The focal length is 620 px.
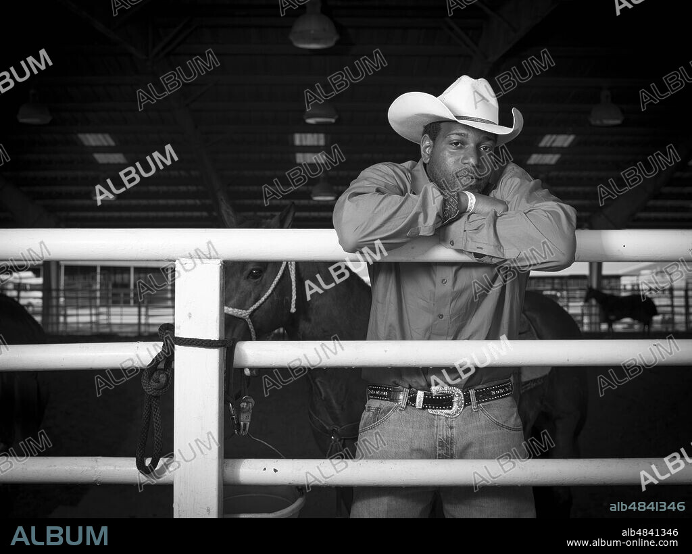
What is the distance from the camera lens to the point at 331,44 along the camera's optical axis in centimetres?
758

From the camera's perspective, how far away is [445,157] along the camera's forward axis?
2061mm

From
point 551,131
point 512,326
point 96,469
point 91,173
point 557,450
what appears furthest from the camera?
point 91,173

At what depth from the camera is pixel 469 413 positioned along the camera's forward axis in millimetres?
1829

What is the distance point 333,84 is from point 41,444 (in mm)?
7516

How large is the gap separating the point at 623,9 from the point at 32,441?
874 cm

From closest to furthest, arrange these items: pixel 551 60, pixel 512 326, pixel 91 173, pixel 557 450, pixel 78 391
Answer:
pixel 512 326, pixel 557 450, pixel 78 391, pixel 551 60, pixel 91 173

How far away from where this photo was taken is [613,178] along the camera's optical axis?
52.3ft

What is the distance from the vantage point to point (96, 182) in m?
16.0

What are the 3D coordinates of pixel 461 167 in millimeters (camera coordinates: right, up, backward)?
(380, 362, -2029)

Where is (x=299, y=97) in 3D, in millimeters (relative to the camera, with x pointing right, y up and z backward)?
(-860, 3286, -11281)

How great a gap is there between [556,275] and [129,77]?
16006 millimetres

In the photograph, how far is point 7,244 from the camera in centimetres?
158

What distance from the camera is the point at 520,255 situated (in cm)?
167

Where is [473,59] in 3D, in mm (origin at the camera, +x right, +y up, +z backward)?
(1961, 3345, -9484)

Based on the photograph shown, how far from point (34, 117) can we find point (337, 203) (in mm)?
10443

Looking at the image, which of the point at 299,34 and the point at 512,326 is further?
the point at 299,34

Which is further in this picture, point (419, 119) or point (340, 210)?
point (419, 119)

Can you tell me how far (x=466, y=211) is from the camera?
1732 millimetres

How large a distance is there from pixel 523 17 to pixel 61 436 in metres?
7.47

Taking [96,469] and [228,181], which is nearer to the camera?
[96,469]

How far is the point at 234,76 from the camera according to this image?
10.3 metres

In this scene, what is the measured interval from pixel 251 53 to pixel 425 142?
8.33 m
